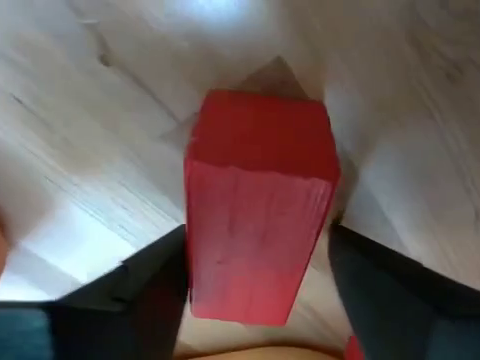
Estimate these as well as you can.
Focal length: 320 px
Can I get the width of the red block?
0.032m
